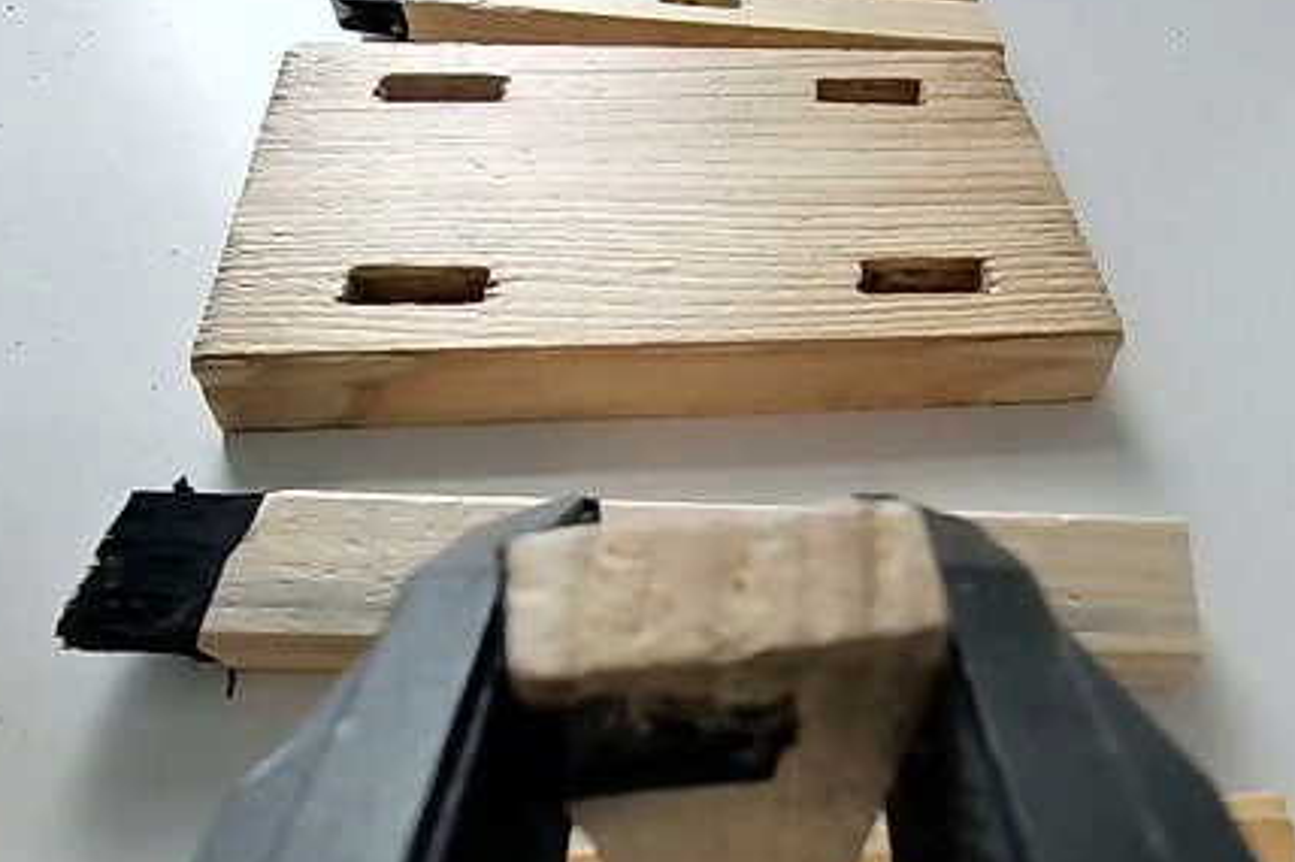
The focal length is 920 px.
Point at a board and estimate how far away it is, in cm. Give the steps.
Position in the image: (485, 231)
Endpoints: (227, 240), (1074, 212)
Size in pixels = sqrt((1074 - 227)^2 + (240 - 212)^2) = 847 px
True size: about 22.7 cm
Depth = focal length * true size / size in pixels = 920 * 22.7 / 847 = 24.7 cm
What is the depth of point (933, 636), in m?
0.07
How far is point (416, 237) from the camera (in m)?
0.24
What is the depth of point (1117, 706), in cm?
6.3
